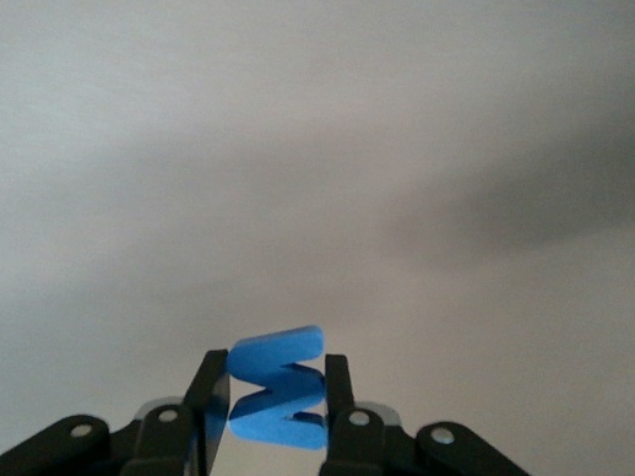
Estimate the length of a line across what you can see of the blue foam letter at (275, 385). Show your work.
Real span ≈ 3.5 cm
Opposite edges: (274, 332), (277, 444)
Span in the image = √((277 − 274)² + (444 − 332)²) = 112 px
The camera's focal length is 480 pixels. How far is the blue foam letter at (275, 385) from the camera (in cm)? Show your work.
Depth = focal length × real span ÷ span in the image = 480 × 3.5 ÷ 112 = 15.0 cm
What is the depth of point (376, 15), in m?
0.225
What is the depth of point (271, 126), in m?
0.251
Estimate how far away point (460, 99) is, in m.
0.233
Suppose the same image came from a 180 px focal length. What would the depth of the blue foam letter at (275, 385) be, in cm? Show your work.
Depth = focal length × real span ÷ span in the image = 180 × 3.5 ÷ 112 = 5.6 cm
